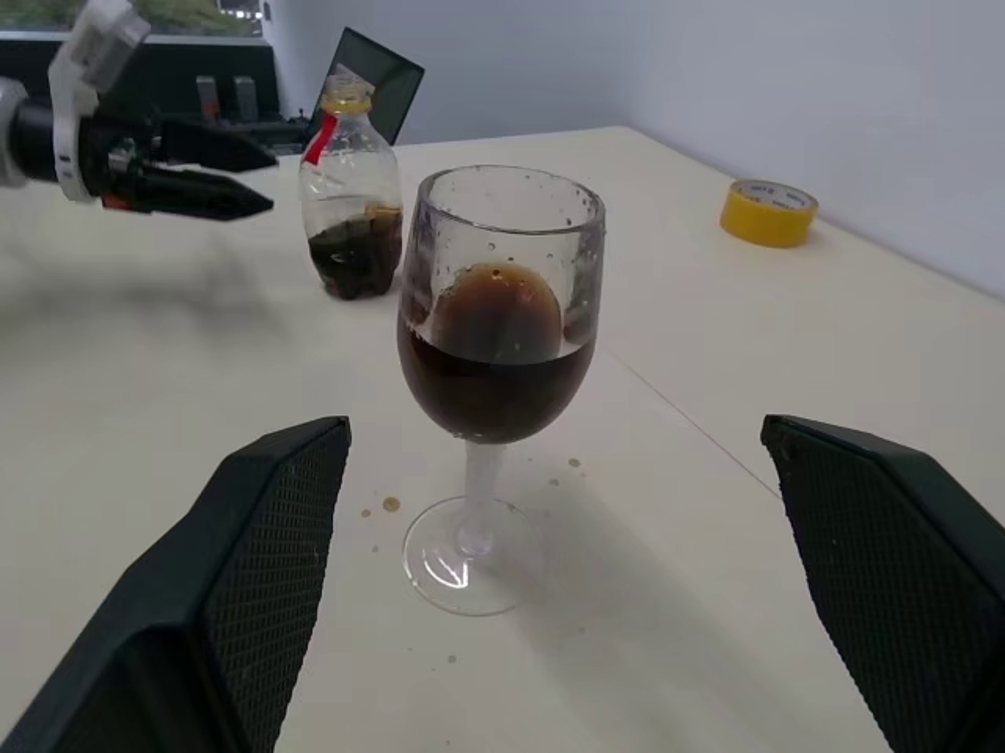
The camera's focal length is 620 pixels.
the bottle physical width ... 0.066 meters
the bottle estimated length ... 0.145 meters
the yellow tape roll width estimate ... 0.084 meters
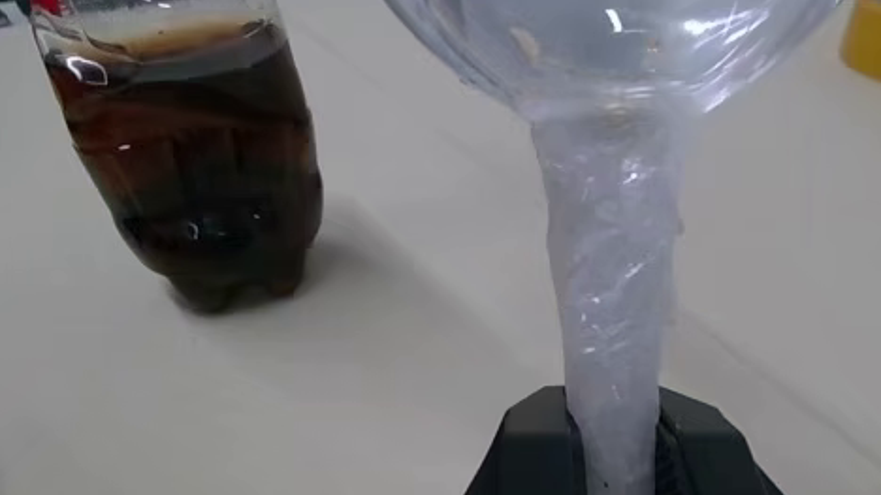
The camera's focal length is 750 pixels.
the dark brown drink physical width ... 0.067 meters
